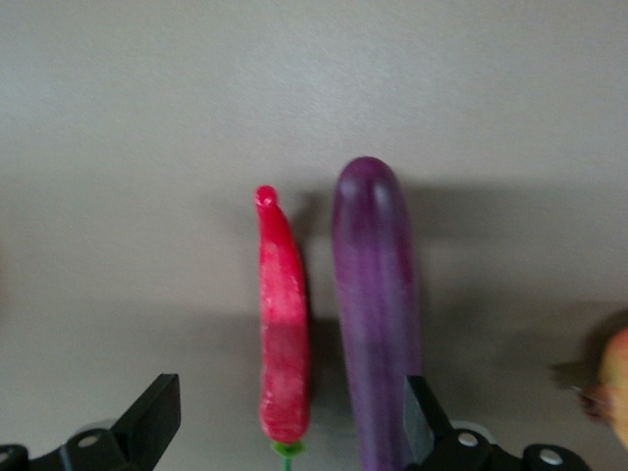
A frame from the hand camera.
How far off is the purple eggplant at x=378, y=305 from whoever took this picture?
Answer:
18.4 centimeters.
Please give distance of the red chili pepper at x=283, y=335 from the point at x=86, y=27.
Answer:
20.4 centimeters.
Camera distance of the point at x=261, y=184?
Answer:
21.6 centimeters.
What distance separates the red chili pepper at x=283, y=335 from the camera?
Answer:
21.8 centimeters.
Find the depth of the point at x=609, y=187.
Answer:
19.0 centimeters.
